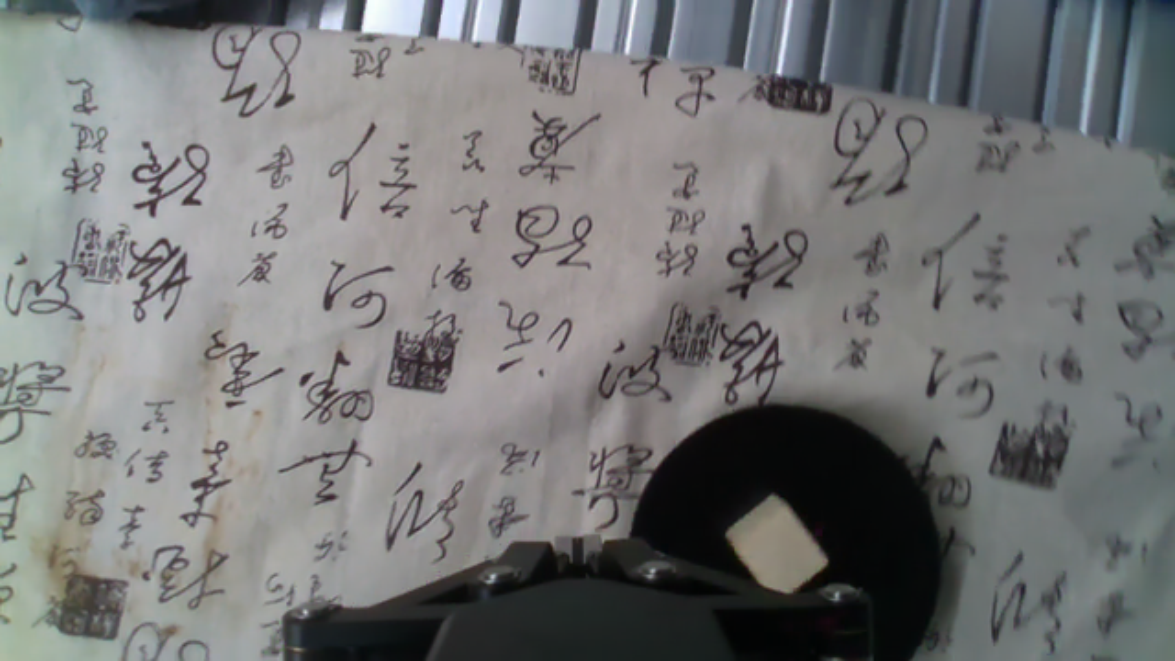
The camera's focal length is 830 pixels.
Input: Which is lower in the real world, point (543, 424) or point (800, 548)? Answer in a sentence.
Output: It's point (543, 424).
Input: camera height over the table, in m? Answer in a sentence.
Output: It's 0.416 metres up.
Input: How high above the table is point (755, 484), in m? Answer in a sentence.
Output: Its height is 0.017 metres.
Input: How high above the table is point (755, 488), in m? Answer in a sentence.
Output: It's 0.017 metres up.
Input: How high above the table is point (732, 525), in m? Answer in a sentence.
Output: It's 0.019 metres up.
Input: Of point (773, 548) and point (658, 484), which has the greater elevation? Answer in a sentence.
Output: Point (773, 548) is higher.
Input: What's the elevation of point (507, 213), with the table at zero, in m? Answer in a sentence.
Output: Its height is 0.000 metres.
